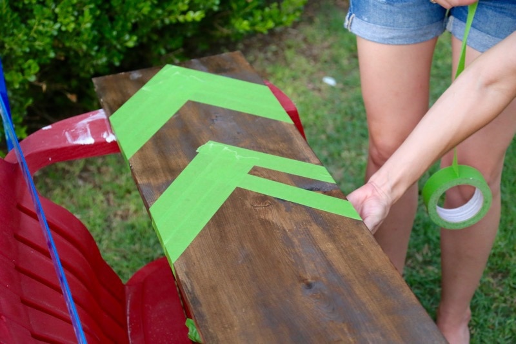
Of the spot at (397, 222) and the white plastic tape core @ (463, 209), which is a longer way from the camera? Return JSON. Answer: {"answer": "spot at (397, 222)"}
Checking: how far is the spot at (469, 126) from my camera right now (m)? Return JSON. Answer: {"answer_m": 1.376}
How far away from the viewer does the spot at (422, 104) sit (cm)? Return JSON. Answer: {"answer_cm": 160.1}
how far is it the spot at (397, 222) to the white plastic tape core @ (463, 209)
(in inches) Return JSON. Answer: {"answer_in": 9.8}
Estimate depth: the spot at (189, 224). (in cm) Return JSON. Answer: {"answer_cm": 129.9}
